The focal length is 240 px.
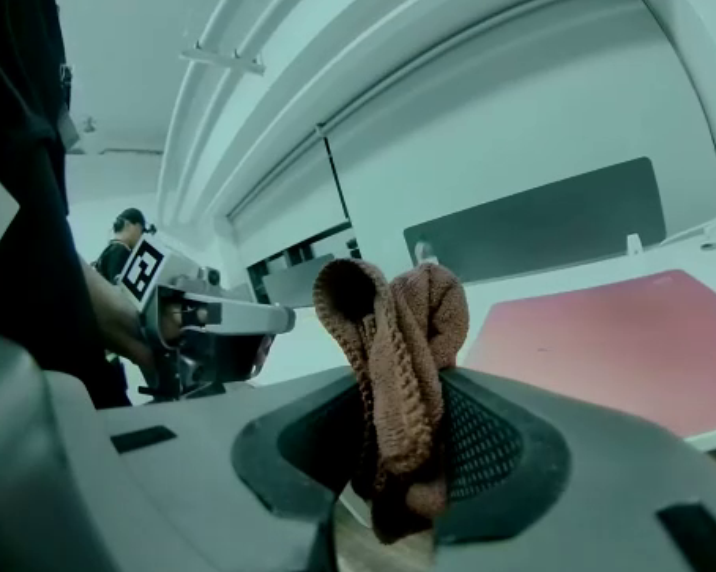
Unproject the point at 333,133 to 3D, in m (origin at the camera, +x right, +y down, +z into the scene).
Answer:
(-0.179, -0.903, 1.267)

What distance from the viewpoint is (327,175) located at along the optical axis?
1.39 m

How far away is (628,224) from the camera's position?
1.198 feet

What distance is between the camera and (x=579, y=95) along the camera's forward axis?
44.8 cm

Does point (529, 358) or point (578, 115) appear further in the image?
point (578, 115)

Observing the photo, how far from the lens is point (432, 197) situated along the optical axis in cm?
98.7

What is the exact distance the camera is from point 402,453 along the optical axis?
0.265 feet

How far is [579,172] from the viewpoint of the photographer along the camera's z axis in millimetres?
558

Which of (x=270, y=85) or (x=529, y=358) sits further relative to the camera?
(x=270, y=85)

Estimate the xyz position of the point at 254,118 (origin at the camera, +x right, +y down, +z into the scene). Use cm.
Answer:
(-70.6, -101.8, 127.7)

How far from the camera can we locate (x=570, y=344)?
27.3 centimetres

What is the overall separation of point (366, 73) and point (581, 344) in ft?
4.41

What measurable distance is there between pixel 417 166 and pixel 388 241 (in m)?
0.41

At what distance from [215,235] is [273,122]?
157.3 centimetres

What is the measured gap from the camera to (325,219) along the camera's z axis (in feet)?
4.96

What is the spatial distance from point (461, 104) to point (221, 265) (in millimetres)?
2595

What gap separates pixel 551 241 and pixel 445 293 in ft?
2.17

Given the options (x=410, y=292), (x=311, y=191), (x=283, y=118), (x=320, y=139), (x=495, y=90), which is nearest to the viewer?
(x=410, y=292)

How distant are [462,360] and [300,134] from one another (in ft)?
5.17

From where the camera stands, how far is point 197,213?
2547 mm

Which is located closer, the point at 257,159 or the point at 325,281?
the point at 325,281

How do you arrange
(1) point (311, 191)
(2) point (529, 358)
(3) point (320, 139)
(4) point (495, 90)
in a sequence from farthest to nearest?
(1) point (311, 191)
(3) point (320, 139)
(4) point (495, 90)
(2) point (529, 358)

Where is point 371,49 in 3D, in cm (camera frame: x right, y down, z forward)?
(0.7, -104.4, 76.3)
